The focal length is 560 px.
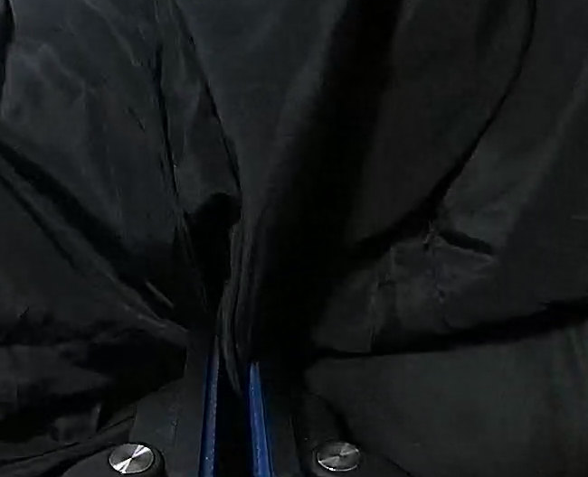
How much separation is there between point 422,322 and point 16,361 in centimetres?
9.2

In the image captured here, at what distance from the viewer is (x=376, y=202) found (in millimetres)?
113

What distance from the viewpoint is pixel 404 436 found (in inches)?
4.37

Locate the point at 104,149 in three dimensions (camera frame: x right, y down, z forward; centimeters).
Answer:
(-4.2, -2.0, 11.9)

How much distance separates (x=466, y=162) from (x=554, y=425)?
58 mm

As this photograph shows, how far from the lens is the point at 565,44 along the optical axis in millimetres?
103

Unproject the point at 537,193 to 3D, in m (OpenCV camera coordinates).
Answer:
(0.050, -0.008, 0.105)

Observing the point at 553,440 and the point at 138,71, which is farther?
the point at 138,71

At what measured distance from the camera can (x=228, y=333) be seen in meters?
0.11

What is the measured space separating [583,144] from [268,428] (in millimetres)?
82

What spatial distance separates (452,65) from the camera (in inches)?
4.23

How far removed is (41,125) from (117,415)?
70 millimetres

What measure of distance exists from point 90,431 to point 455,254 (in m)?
0.09

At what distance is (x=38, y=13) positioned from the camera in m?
0.13

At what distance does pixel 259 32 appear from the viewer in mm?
111

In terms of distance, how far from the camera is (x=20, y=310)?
4.55 inches

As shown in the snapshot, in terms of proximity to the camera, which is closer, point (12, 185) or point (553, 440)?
point (553, 440)

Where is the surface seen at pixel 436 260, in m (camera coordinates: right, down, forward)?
(0.030, 0.005, 0.113)

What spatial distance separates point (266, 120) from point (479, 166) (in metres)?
0.04

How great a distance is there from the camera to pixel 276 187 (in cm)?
10.8
